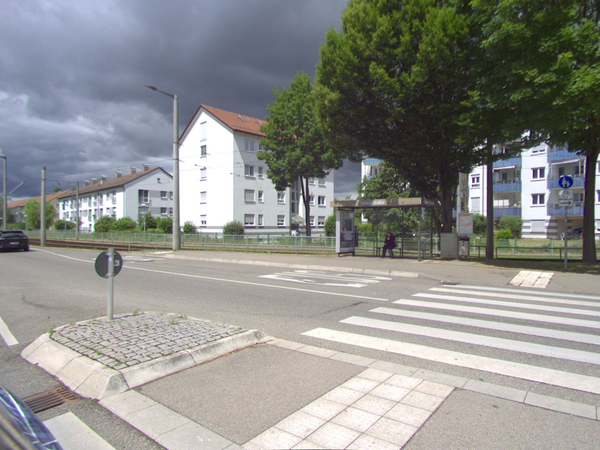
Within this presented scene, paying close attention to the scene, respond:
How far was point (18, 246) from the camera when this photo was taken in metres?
26.2

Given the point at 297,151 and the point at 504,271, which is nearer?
the point at 504,271

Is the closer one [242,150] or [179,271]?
[179,271]

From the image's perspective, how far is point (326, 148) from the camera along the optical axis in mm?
30164

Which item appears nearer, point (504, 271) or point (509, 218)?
point (504, 271)

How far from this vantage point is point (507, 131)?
10869mm

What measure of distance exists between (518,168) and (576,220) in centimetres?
755

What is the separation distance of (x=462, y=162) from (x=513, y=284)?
7.59 metres

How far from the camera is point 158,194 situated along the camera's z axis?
2554 inches

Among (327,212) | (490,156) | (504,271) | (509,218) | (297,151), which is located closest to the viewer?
(504,271)

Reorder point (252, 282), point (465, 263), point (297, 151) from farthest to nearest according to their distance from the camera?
point (297, 151)
point (465, 263)
point (252, 282)

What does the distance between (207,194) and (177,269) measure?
1228 inches

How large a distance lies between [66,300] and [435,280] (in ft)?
30.5

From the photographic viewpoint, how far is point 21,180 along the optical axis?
45149 mm

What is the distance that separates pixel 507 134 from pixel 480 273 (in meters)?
4.14

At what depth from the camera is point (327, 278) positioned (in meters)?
11.3

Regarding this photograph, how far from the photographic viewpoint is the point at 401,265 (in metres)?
13.2

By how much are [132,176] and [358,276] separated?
65.8m

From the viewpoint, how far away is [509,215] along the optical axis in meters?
37.8

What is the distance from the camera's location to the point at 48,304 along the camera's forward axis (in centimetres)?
787

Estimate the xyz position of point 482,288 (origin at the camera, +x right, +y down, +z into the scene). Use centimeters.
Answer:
(458, 155, 919)

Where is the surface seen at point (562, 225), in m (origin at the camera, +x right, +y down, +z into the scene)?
(26.83, 0.01, 37.08)

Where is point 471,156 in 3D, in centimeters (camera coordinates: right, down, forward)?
(701, -270, 1497)
